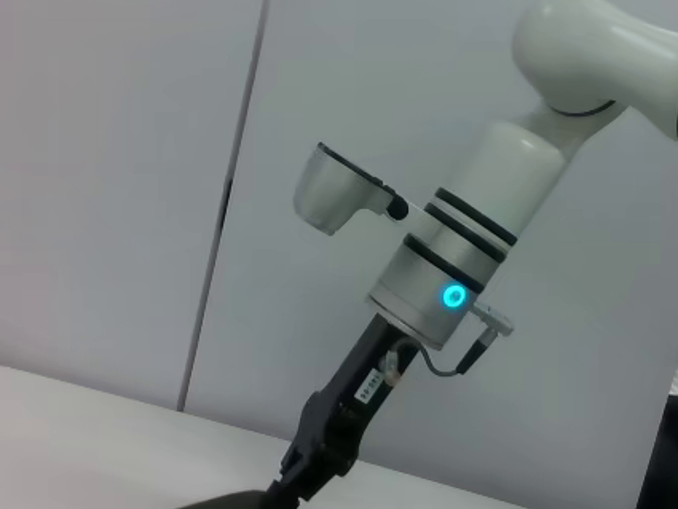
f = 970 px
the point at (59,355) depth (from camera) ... 83.2 cm
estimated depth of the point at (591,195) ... 75.9 cm
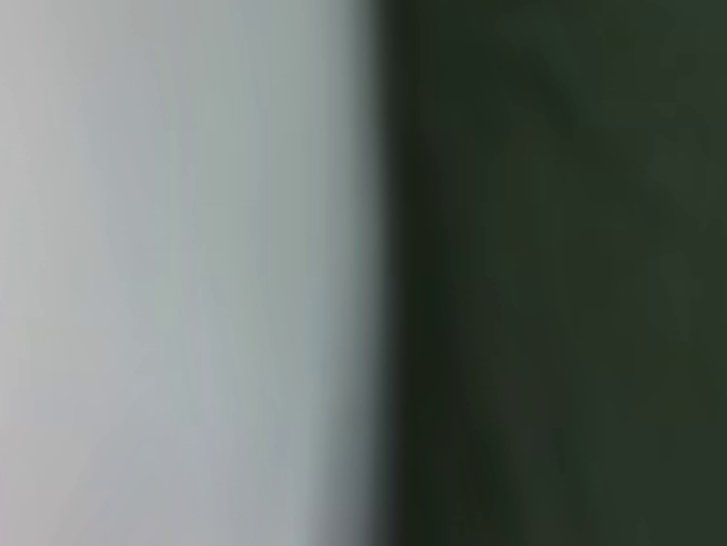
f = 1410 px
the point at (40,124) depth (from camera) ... 21.1 cm
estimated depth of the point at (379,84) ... 24.9 cm
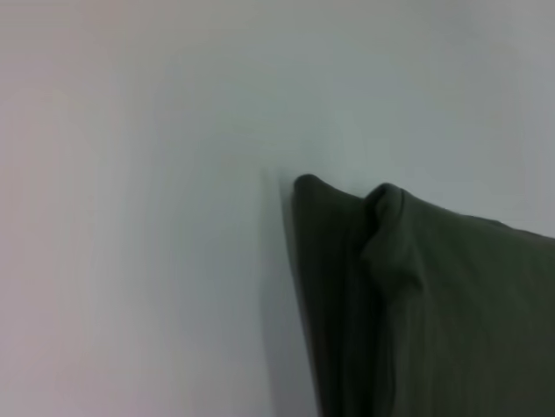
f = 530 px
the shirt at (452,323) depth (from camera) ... 24.1 cm
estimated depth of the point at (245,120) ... 25.3 cm
